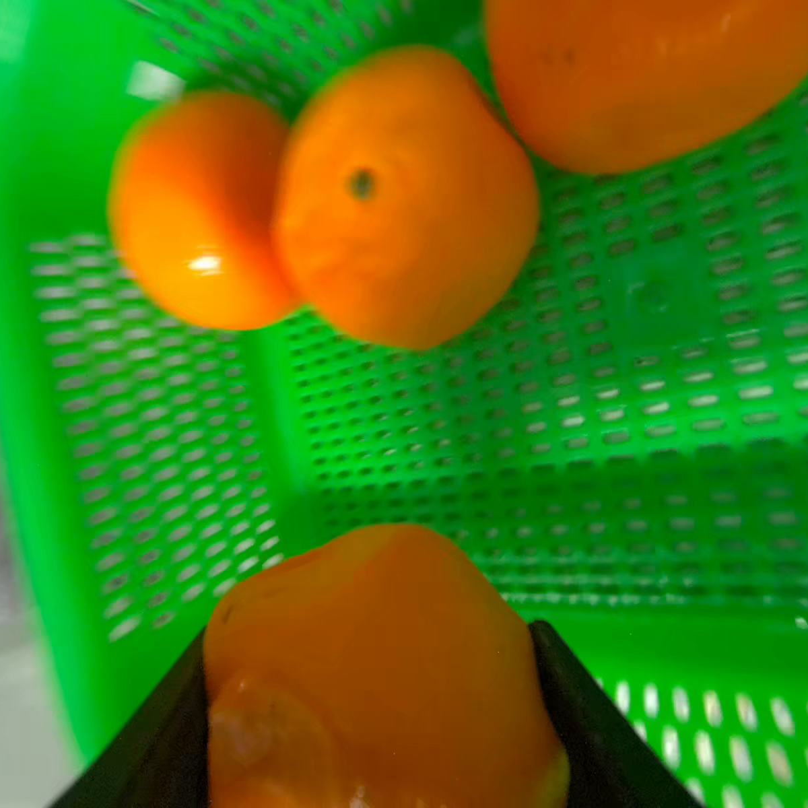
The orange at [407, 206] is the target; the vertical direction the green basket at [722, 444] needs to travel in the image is up.
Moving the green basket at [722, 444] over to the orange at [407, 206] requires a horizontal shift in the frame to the left.
